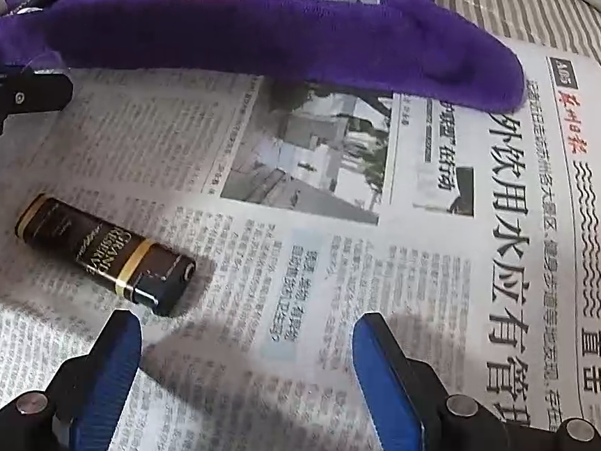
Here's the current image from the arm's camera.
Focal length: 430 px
Could you tell me the width of the dark brown tube, in centimetres? A rough figure will do. Just the number.
2
